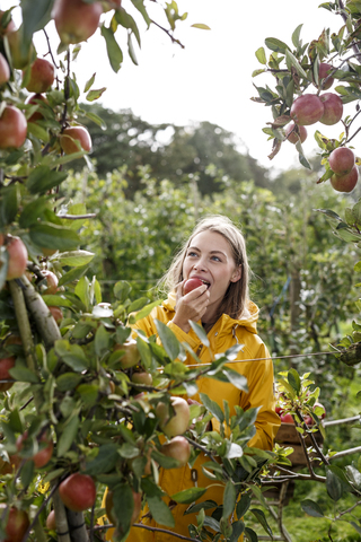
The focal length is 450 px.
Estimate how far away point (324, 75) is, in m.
0.965
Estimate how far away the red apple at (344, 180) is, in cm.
101.8
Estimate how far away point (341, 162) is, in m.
0.990
